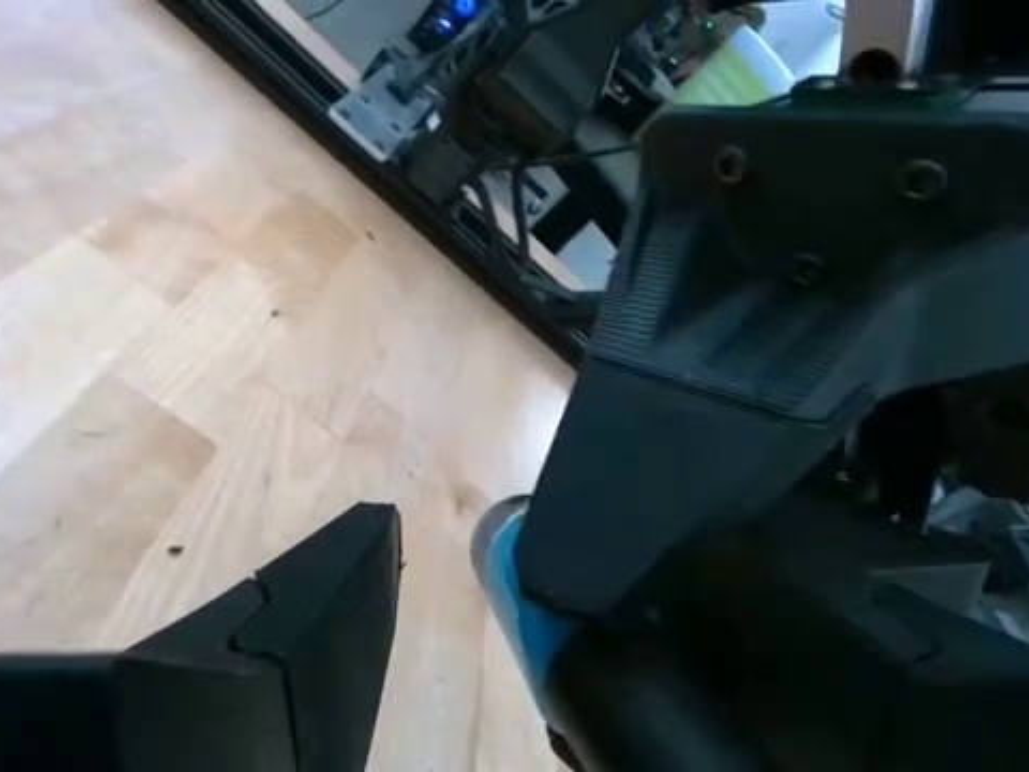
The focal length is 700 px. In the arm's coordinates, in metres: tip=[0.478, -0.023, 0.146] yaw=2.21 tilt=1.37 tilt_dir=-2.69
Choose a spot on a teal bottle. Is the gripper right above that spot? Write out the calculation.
Teal bottle: pixel (502, 562)
Going straight down, the gripper lands at: (537, 514)
Gap right in the picture ≈ -0.015 m
Gap up in the picture ≈ -0.022 m
Picture right, in the arm's axes = (cos(yaw), sin(yaw)) = (cos(2.21), sin(2.21)) = (-0.597, 0.803)
Picture up, in the arm's axes = (-sin(yaw), cos(yaw)) = (-0.803, -0.597)
Move = gap right × picture right + gap up × picture up = -0.015 × (-0.597, 0.803) + (-0.022) × (-0.803, -0.597) = (0.027, 0.001) m
New position = tip + move = (0.478, -0.023) + (0.027, 0.001) = (0.505, -0.022) m
Distance to move = √(0.027² + 0.001²) = 0.027 m
Lined up (within 0.02 m)? 0.027 ≥ 0.02, so no
